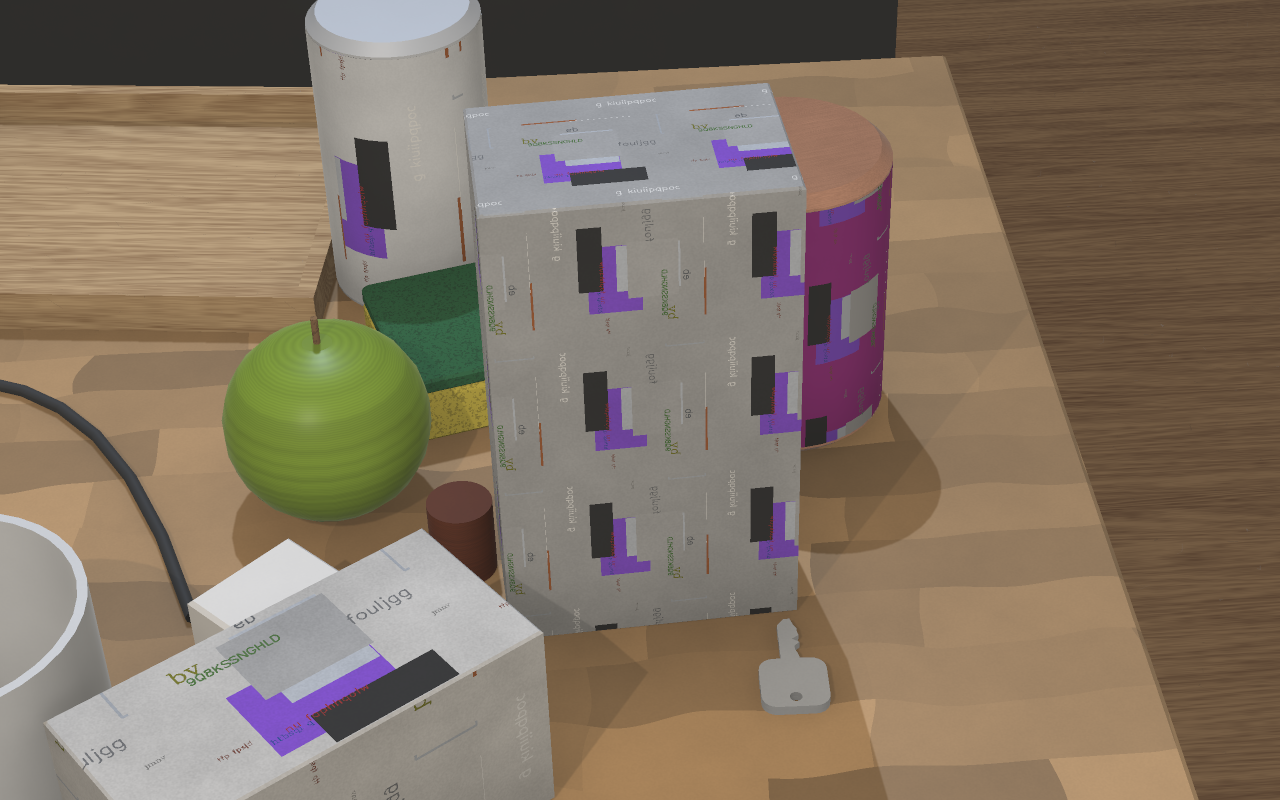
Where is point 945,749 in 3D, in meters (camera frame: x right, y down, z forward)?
(0.095, 0.109, 0.708)

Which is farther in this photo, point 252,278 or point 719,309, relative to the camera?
point 252,278

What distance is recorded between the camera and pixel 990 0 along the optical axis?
3.11m

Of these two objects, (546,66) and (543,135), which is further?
(546,66)

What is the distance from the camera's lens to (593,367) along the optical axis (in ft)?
2.26

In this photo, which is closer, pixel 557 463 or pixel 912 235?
pixel 557 463

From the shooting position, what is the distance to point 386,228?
0.87 meters

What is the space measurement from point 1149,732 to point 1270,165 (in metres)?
2.16

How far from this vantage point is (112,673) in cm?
74.5

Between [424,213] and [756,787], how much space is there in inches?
11.13

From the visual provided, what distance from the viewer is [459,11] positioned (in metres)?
0.85

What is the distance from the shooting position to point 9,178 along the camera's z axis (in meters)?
0.99

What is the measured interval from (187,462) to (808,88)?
0.36m

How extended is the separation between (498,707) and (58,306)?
32.8cm

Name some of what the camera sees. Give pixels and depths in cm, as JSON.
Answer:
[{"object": "can", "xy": [396, 132], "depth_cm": 84.8}, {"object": "key", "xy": [793, 678], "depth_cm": 73.0}]

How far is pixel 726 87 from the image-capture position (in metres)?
0.71

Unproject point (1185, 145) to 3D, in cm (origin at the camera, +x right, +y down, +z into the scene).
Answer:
(66.8, -31.2, 279.2)

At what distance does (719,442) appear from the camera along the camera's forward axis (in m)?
0.71
